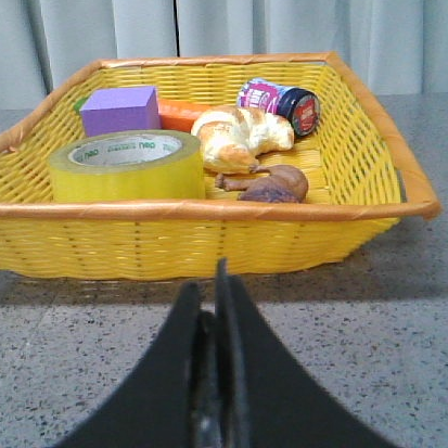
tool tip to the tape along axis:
22.7 centimeters
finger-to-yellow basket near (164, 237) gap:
17.1 centimeters
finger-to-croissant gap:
35.2 centimeters
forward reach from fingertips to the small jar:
40.9 centimeters
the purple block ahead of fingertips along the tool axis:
36.1 centimeters
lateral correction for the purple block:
left
